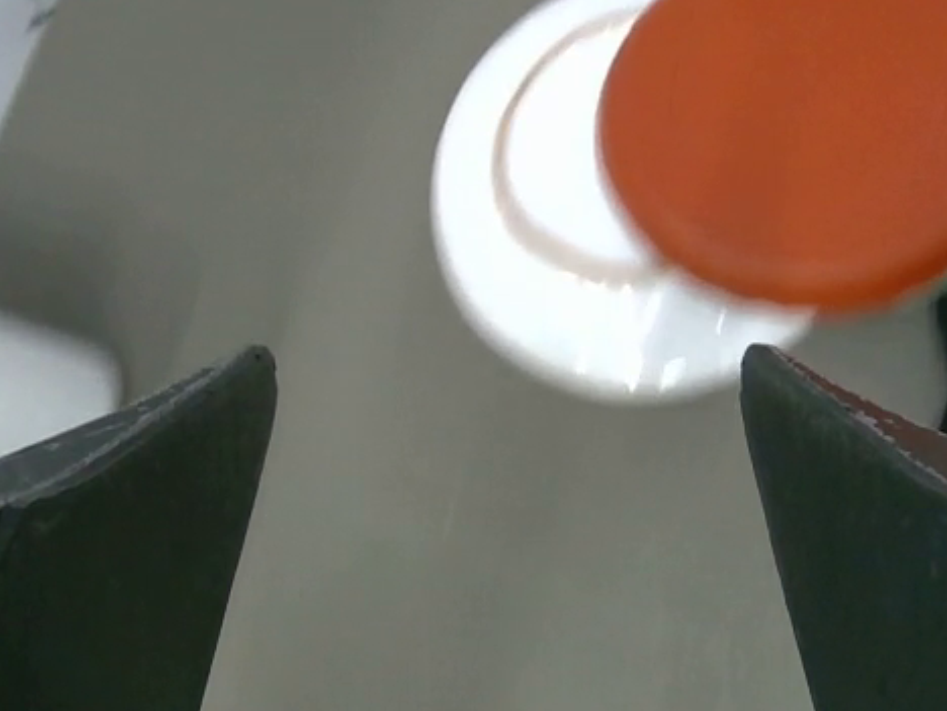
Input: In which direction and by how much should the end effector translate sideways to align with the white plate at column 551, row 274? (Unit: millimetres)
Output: 16 to the right
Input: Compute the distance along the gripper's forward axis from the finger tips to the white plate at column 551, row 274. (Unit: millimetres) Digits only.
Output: 141
